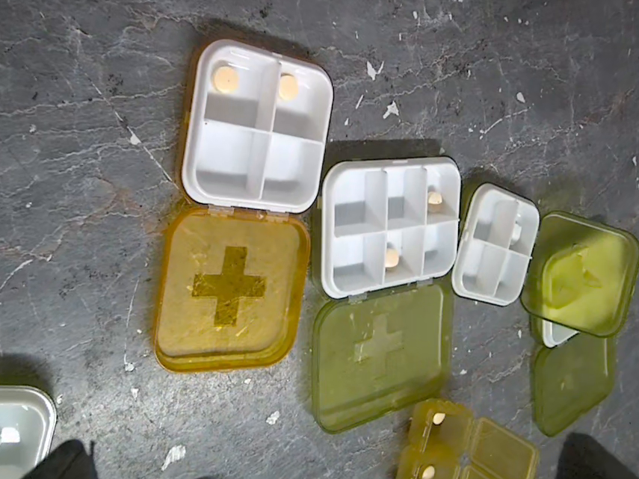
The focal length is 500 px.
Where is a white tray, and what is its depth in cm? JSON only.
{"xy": [254, 149], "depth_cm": 22.0}
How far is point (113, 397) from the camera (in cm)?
21.8
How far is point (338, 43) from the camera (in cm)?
25.6
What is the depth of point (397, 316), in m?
0.292
